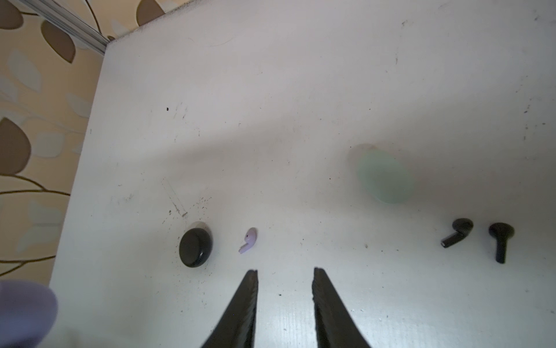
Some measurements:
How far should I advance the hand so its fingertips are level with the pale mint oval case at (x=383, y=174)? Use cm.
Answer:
Around 11cm to go.
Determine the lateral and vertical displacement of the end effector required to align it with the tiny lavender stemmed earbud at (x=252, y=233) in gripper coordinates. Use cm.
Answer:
Move the gripper 4cm left and 10cm down.
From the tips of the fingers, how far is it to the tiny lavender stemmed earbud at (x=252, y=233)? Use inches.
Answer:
It measures 7in.
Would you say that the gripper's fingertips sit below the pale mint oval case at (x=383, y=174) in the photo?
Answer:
Yes.
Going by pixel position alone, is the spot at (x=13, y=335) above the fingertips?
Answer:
No.
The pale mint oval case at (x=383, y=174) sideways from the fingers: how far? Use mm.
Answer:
Probably 103mm right.
